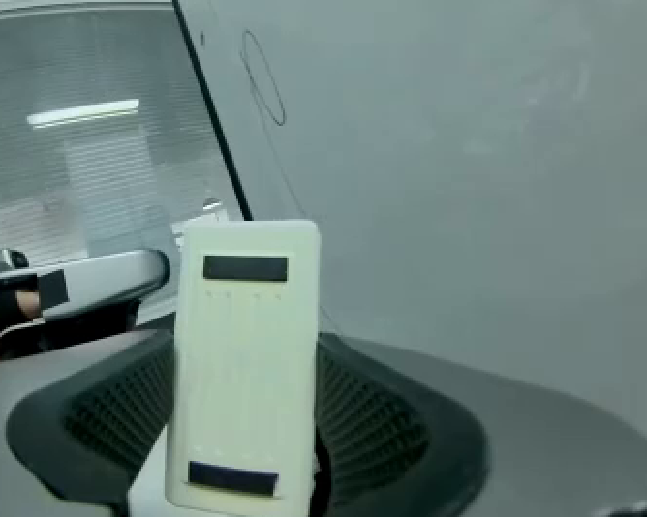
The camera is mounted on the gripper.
Operator: How far is point 307,101 from me, looking through this camera in centimetres?
Robot: 27.3 cm
Operator: What's the depth of point 318,8 in this frame in centimetres?
Robot: 21.7 cm
Operator: Could you check if point 239,287 is closer to the camera than 6 cm? Write 1 for yes and 0 for no.
Robot: 0
Operator: depth of point 365,175
Give it in centimetres.
Robot: 26.5 cm
